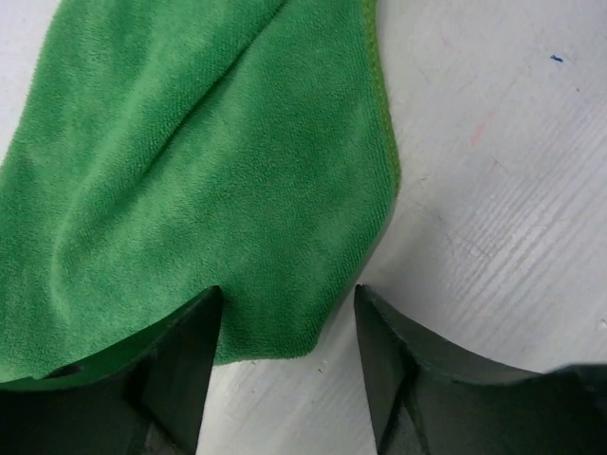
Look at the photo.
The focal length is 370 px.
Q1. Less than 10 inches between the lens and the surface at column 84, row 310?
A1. Yes.

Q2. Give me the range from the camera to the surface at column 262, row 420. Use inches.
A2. 6.7 inches.

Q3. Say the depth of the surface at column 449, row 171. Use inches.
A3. 5.6 inches.

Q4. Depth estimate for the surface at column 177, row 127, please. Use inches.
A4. 6.0 inches.

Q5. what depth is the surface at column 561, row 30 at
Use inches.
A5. 5.1 inches.

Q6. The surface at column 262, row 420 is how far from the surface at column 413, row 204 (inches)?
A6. 4.7 inches.

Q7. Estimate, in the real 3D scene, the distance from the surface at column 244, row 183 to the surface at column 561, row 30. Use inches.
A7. 5.0 inches.

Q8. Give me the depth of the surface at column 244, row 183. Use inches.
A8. 5.8 inches.

